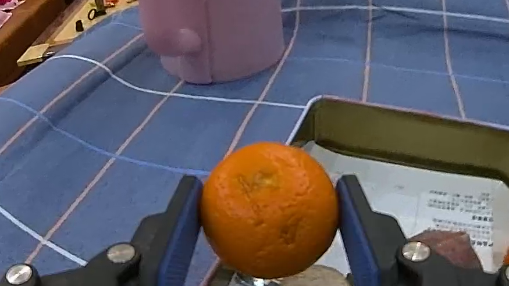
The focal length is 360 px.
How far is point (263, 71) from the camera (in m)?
0.359
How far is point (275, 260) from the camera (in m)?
0.095
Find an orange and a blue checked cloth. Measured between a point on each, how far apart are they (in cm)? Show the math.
Orange: at (267, 199), depth ≈ 10.0 cm
Blue checked cloth: at (53, 173), depth ≈ 22.9 cm
Offset in the image plane ≈ 16.4 cm
Depth offset = 22.9 - 10.0 = 12.9 cm
Total distance = √(offset in the image plane² + depth offset²) = √(16.4² + 12.9²) = 20.9 cm
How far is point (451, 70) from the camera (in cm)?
33.7
